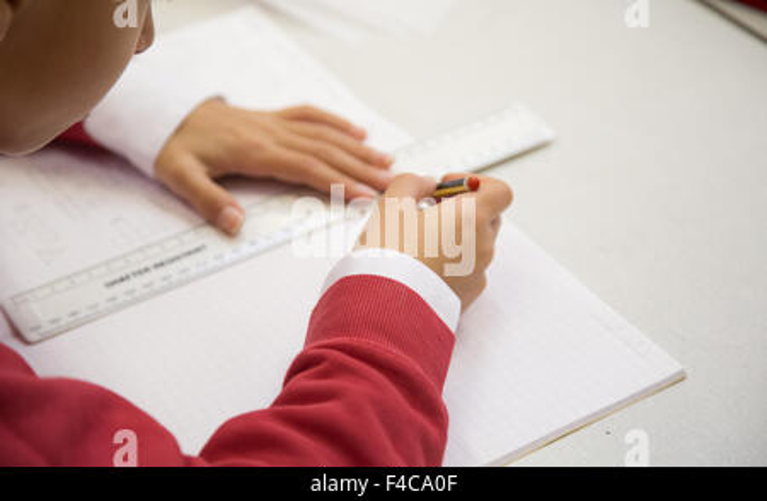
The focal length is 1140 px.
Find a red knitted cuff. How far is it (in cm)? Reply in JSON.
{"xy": [384, 321], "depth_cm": 53.8}
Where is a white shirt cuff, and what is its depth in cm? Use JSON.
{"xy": [404, 276], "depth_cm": 55.6}
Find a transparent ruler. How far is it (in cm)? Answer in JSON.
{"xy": [254, 234], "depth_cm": 63.5}
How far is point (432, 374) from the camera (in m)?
0.536
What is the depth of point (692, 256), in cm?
61.3
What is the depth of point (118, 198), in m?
0.658
